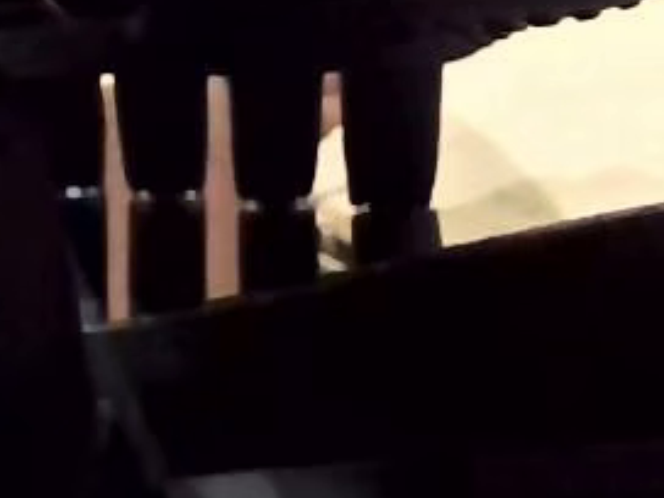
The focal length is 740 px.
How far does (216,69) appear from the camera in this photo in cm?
8.5

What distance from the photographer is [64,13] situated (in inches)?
2.47

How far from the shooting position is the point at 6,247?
0.062 metres

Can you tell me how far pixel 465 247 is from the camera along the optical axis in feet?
0.289

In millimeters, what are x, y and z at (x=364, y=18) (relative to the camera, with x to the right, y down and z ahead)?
(3, -23, 72)

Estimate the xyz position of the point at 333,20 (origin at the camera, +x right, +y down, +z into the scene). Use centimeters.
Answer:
(0.0, -2.3, 7.3)

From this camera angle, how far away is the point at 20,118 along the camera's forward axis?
0.209 ft

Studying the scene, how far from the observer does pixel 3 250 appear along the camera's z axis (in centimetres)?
6.1

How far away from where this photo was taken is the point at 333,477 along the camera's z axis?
0.098 m

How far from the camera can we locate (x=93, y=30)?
6.8cm

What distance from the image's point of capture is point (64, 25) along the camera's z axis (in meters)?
0.065
